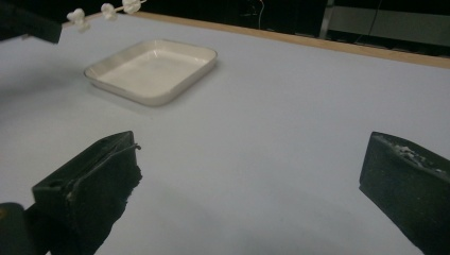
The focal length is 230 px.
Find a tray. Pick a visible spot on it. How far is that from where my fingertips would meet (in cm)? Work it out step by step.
Where the fingertips would meet: at (242, 140), depth ≈ 11.2 cm
Tray: at (175, 89), depth ≈ 27.8 cm
Forward = object depth - fingertip depth = 27.8 - 11.2 = 16.6 cm
Right of the fingertips ≈ -6.8 cm
Down from the fingertips ≈ -5.2 cm
Distance = √(forward² + right² + down²) = √(16.6² + (-6.8)² + (-5.2)²) = 18.7 cm
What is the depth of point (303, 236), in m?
0.157
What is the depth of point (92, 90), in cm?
31.2
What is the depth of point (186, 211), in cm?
17.4
